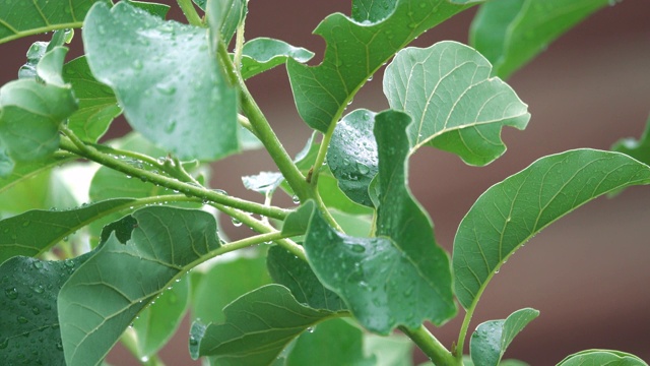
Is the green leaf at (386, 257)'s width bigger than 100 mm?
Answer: No.
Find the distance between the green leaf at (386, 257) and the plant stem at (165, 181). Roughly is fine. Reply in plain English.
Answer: That's roughly 156 mm.
